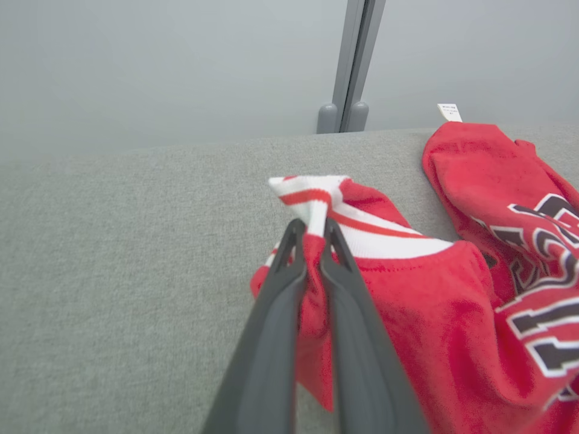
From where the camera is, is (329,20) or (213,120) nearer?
(329,20)

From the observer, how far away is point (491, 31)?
1.646 ft

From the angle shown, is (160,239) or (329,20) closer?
(160,239)

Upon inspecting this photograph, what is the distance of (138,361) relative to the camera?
0.175 meters

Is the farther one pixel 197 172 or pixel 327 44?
pixel 327 44

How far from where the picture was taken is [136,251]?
0.731 feet

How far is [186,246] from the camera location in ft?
0.737

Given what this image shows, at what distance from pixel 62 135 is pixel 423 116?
2.372ft

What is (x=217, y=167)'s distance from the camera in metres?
0.295

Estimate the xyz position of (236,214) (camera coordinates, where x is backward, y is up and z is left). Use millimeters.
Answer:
(-245, 2, 42)

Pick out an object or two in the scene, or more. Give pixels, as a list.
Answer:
- garment [467,326]

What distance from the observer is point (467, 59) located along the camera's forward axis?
1.772 ft

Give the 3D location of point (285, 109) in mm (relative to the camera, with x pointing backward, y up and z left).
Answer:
(-578, 211, 6)

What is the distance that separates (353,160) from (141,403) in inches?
9.87

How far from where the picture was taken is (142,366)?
173 millimetres

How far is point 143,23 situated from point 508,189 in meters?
0.517

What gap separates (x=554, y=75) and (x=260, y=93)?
66.5 centimetres

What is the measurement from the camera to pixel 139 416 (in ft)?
0.520
